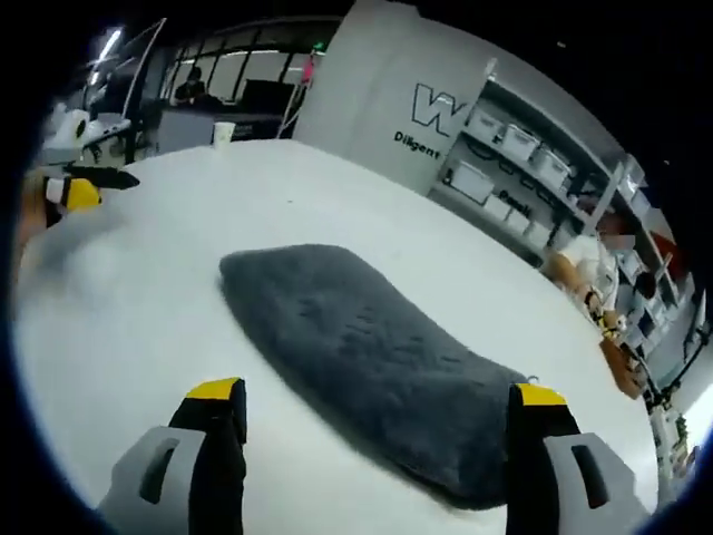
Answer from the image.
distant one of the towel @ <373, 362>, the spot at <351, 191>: spot at <351, 191>
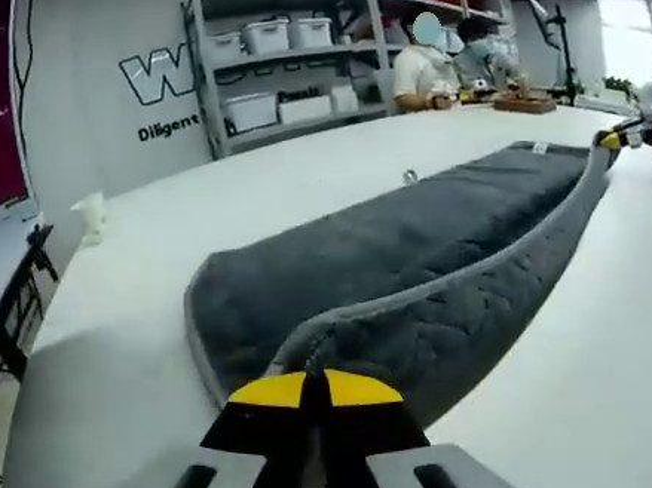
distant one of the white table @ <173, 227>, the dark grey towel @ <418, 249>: white table
